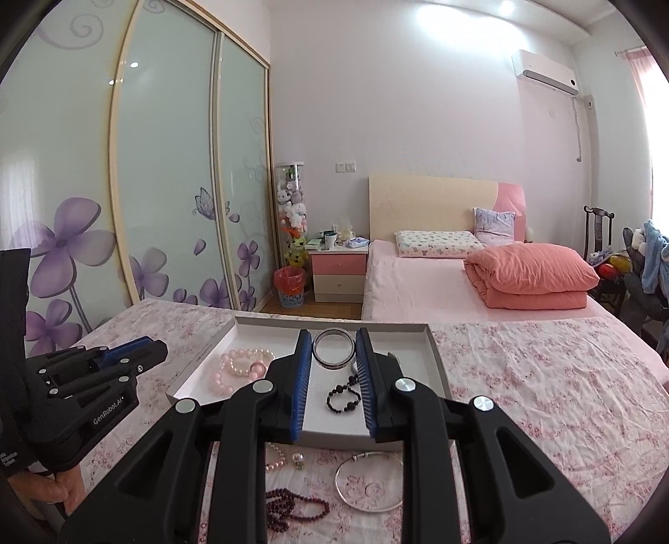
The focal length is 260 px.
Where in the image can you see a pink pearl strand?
(277, 460)

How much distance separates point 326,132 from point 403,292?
5.265 ft

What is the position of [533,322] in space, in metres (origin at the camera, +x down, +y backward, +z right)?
(0.101, -0.392, 0.397)

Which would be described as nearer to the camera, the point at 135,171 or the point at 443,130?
the point at 135,171

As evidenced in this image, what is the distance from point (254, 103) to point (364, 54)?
1.120 meters

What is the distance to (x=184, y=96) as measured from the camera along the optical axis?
1.009m

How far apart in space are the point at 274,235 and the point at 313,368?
217.2 centimetres

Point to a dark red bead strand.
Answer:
(293,509)

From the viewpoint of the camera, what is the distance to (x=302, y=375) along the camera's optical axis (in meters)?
0.085

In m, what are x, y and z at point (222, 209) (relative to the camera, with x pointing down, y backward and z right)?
(-0.396, -1.514, -0.712)

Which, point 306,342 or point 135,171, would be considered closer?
point 306,342

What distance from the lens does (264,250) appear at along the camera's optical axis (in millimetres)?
2192

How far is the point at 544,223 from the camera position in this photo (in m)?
1.922

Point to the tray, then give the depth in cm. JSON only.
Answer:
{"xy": [436, 361], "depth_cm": 30.8}

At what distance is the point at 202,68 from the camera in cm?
107.3

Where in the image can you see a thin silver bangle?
(370, 481)

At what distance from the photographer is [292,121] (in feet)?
6.771

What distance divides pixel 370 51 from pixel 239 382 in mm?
2643

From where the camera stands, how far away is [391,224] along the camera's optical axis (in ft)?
7.030

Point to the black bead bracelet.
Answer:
(344,396)

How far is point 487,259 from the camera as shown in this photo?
1.138 m

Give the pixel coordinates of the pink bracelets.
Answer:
[243, 366]

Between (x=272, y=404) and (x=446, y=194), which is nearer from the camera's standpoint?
(x=272, y=404)
